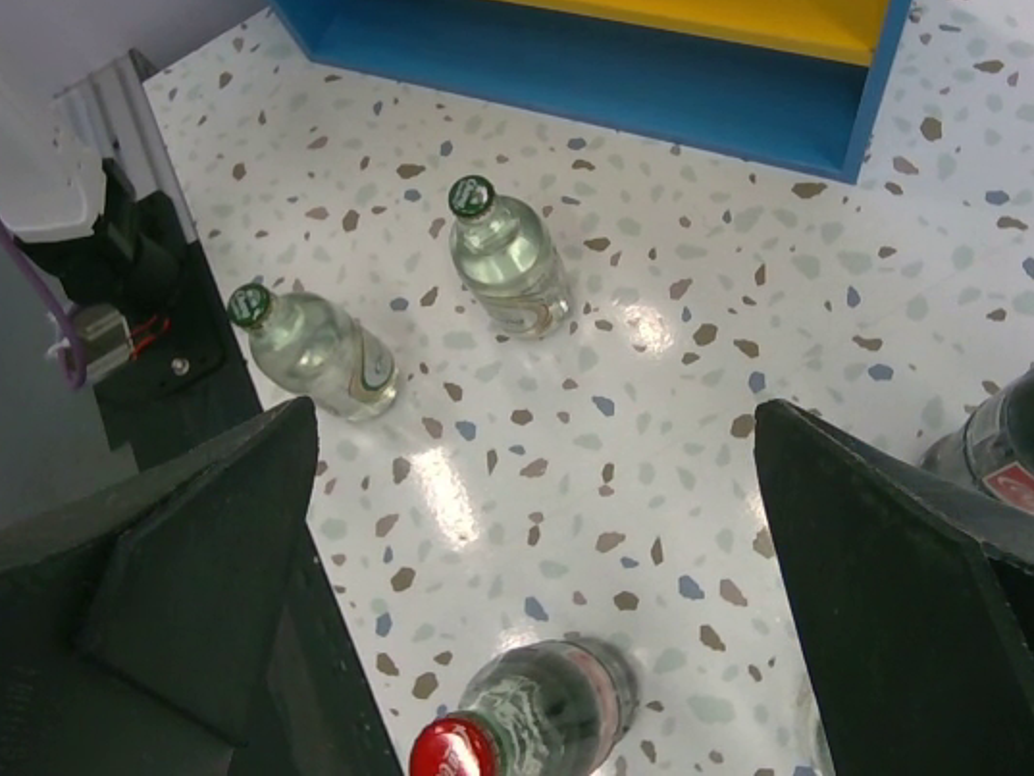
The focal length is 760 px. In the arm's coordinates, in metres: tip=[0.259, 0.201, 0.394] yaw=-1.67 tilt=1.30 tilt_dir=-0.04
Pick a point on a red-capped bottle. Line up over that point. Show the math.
Red-capped bottle: at (517, 715)
Where the gripper would land: (662, 583)
Gap right in the picture ≈ -0.041 m
Gap up in the picture ≈ -0.063 m
Picture right, in the arm's axes = (cos(yaw), sin(yaw)) = (cos(-1.67), sin(-1.67)) = (-0.099, -0.995)
Picture up, in the arm's axes = (-sin(yaw), cos(yaw)) = (0.995, -0.099)
Move = gap right × picture right + gap up × picture up = -0.041 × (-0.099, -0.995) + (-0.063) × (0.995, -0.099) = (-0.059, 0.047) m
Goal = tip + move = (0.259, 0.201) + (-0.059, 0.047) = (0.200, 0.248) m
Length of the move = √((-0.059)² + 0.047²) = 0.075 m
Already lined up (within 0.02 m)? 0.075 ≥ 0.02, so no
